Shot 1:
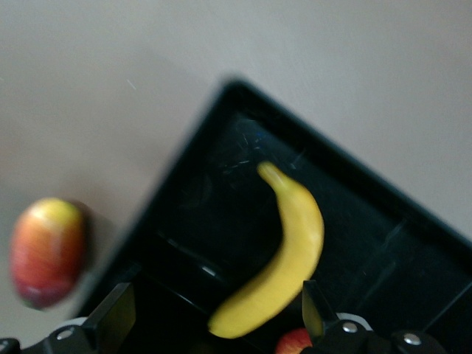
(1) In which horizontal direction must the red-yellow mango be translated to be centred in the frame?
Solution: Right.
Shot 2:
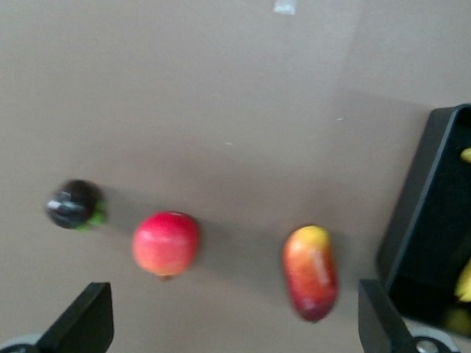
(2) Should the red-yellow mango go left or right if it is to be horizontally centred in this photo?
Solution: Left.
